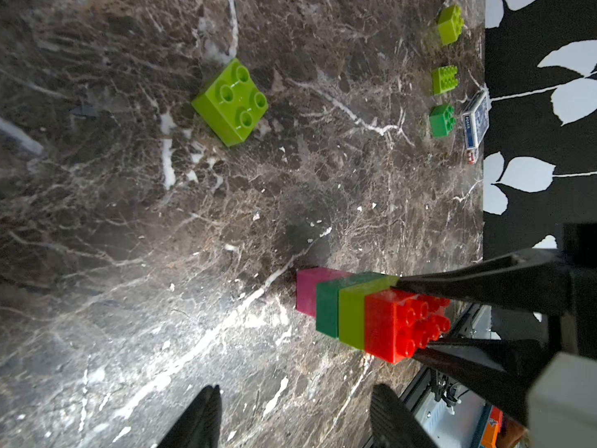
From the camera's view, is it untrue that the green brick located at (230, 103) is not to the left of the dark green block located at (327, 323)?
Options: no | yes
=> yes
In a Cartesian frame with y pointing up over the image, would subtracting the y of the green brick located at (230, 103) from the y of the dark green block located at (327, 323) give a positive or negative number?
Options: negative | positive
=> negative
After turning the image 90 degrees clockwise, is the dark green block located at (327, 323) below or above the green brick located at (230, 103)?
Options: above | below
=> below
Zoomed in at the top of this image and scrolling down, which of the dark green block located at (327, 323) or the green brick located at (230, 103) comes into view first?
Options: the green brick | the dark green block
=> the green brick
